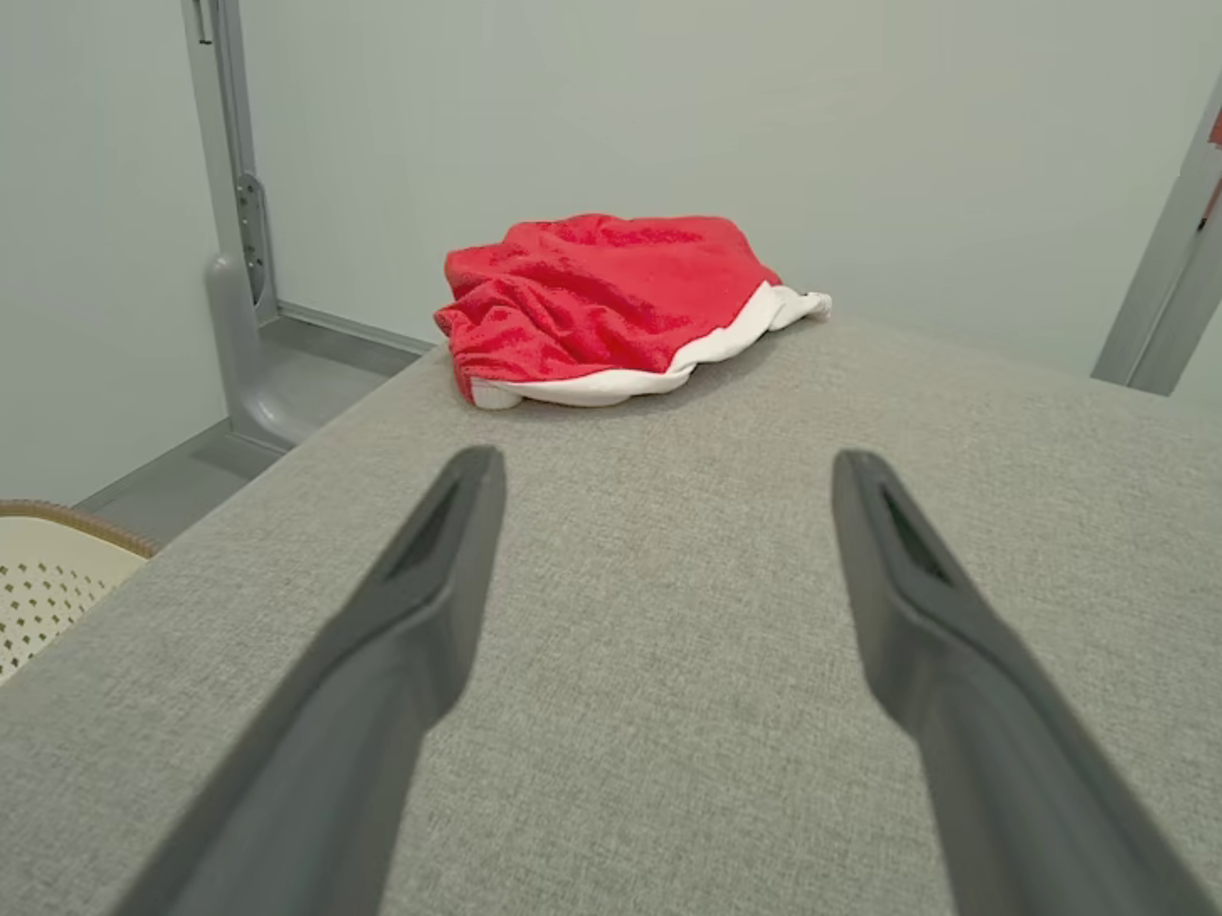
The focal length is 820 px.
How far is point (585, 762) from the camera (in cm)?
22.7
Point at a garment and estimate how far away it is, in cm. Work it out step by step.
Pixel: (609, 301)
Edge pixels: (442, 331), (782, 284)
Apparent size = √((782 - 442)² + (331 - 284)²) = 343 px
Real size ≈ 17.9 cm
Depth = focal length × real size / apparent size = 820 × 17.9 / 343 = 42.8 cm
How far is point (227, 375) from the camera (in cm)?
79.9
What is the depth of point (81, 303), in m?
0.635
